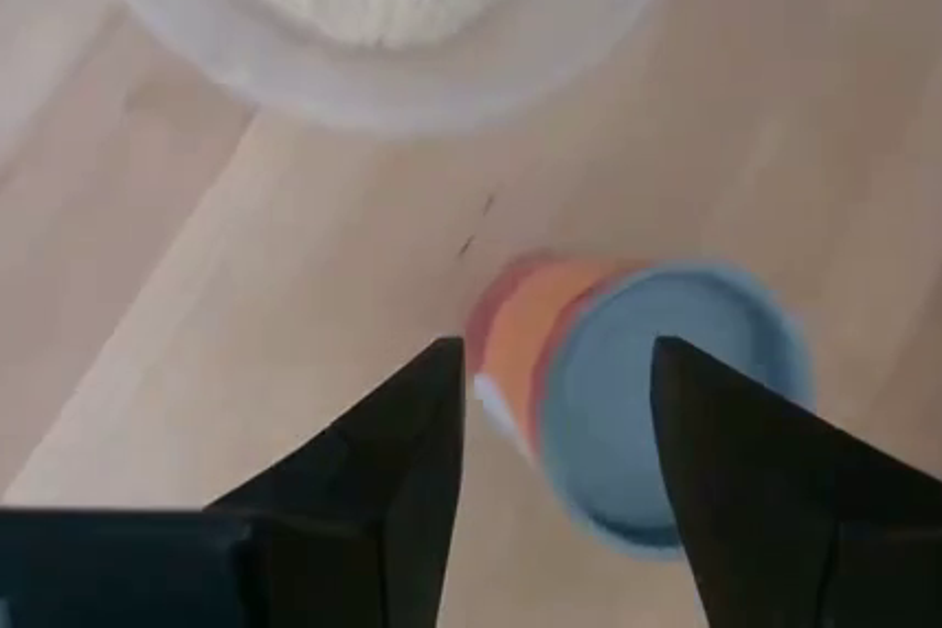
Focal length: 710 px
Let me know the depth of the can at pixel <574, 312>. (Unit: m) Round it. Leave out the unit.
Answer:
0.16
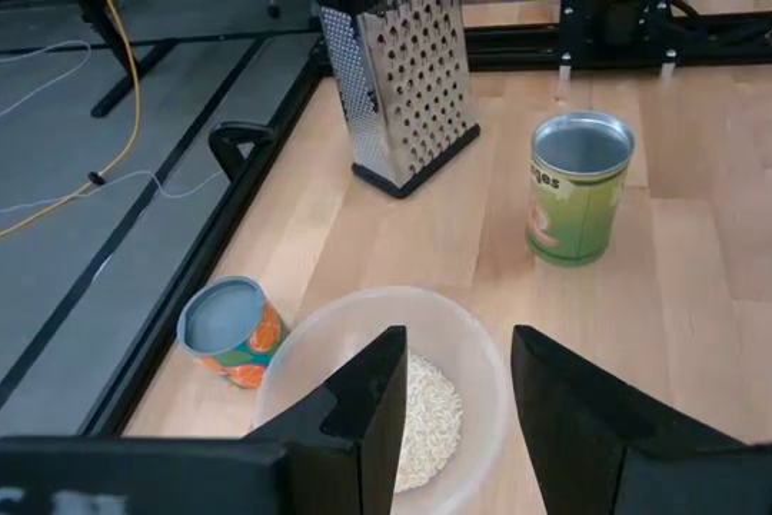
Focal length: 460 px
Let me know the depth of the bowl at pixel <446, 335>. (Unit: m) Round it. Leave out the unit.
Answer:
0.32
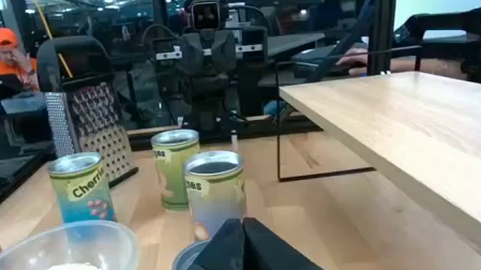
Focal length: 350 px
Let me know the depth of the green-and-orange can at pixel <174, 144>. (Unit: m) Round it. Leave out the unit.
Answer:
0.46
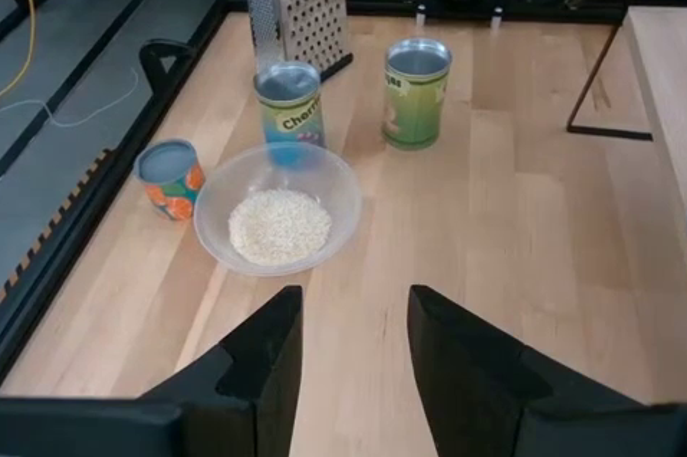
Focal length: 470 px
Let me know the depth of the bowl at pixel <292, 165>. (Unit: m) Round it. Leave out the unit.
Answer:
0.48
